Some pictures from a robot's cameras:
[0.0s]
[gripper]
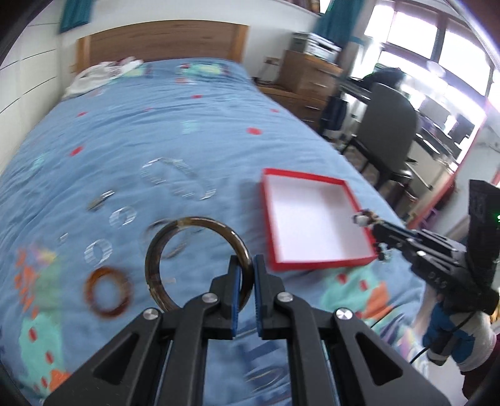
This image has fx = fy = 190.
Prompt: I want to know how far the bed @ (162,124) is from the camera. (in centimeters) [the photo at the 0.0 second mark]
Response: About 50.2 cm.

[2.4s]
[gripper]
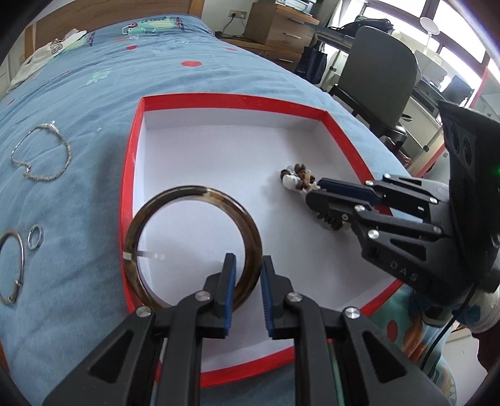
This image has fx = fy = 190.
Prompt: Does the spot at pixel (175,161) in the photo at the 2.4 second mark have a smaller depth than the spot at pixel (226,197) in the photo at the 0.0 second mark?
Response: Yes.

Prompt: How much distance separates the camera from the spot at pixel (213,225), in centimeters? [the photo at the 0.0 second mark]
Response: About 11.7 cm.

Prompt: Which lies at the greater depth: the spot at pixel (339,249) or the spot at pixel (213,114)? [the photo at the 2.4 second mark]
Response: The spot at pixel (213,114).

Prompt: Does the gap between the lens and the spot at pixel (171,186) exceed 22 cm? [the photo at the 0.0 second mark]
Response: Yes.

